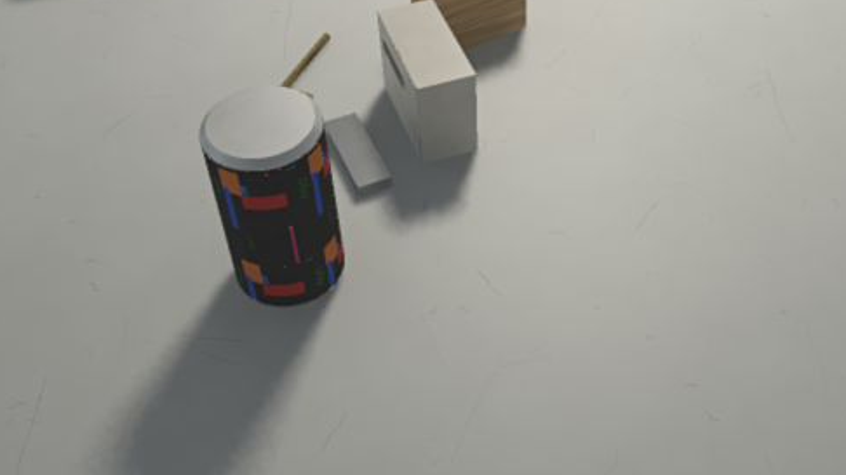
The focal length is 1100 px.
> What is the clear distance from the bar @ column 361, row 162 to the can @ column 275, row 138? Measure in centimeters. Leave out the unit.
3.7
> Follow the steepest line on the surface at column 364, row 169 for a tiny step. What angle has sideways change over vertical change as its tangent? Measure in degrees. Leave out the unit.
90
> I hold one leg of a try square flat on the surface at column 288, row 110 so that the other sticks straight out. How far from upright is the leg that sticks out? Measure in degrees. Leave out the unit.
0
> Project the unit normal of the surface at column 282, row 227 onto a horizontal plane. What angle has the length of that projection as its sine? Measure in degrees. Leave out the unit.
90
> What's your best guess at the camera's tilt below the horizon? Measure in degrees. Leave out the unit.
48
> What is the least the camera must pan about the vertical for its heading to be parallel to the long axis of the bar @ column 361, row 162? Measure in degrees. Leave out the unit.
19
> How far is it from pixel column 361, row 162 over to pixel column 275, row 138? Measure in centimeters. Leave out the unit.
15.1
